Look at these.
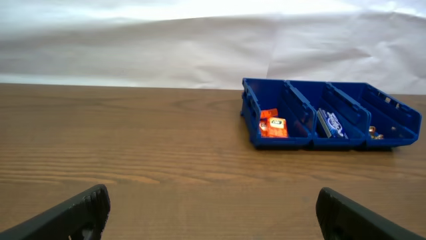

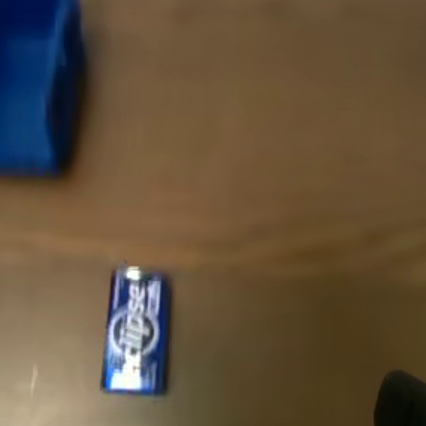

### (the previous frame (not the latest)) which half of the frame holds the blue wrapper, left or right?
Right

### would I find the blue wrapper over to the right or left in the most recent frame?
Left

